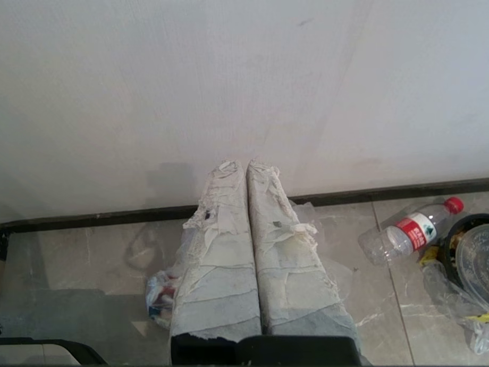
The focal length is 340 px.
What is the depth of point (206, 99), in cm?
41.9
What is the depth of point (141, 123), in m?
0.454
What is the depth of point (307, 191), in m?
0.701
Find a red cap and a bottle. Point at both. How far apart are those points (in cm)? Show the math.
Red cap: pixel (453, 203), depth ≈ 68.5 cm
Bottle: pixel (391, 243), depth ≈ 68.7 cm
Gap in the image plane ≈ 14.8 cm
Depth gap = 68.7 − 68.5 = 0.2 cm
Straight-line distance = √(gap in the image plane² + depth gap²) = √(14.8² + 0.2²) = 14.8 cm
